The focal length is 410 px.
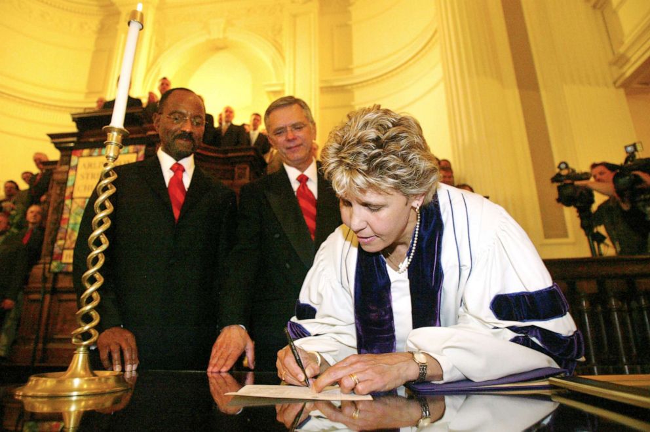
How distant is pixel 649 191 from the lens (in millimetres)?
3914

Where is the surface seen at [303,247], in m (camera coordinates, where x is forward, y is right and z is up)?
(2.03, -0.11, -0.16)

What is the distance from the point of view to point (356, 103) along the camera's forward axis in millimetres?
10164

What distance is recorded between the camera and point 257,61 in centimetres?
1092

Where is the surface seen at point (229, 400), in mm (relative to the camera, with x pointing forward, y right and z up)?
(809, -190, -368)

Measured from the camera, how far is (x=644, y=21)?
5.84 metres

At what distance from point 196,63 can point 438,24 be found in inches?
282

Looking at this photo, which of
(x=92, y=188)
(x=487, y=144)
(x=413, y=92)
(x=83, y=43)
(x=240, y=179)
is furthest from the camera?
(x=83, y=43)

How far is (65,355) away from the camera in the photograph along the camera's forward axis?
404 cm

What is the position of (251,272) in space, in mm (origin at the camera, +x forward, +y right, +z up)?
(1972, -355, -275)

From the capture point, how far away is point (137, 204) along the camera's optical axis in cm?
200

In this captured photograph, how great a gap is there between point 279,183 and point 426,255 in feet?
3.61

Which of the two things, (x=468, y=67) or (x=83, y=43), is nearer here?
(x=468, y=67)

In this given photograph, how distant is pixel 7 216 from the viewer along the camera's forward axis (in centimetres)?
576

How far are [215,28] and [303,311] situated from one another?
37.5 feet

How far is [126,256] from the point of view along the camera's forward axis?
74.9 inches

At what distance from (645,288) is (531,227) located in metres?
2.18

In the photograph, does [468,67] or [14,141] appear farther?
[14,141]

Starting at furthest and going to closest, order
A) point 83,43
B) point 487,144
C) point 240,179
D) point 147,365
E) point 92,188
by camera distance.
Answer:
point 83,43 → point 487,144 → point 240,179 → point 92,188 → point 147,365

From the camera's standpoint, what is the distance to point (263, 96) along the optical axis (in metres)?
10.4

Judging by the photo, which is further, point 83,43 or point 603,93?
point 83,43

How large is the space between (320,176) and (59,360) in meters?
3.58

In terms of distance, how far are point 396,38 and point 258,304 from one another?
9497 mm
